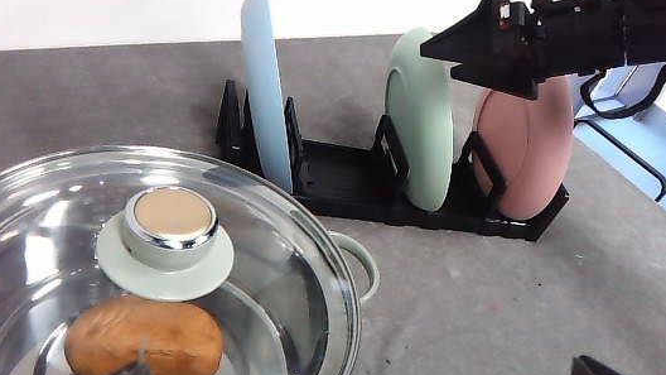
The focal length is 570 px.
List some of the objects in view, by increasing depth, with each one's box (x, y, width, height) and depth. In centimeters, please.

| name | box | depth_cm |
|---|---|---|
| green plate | [385, 28, 68, 183] | 57.2 |
| pink plate | [473, 77, 101, 143] | 61.4 |
| black dish rack | [216, 81, 353, 160] | 68.3 |

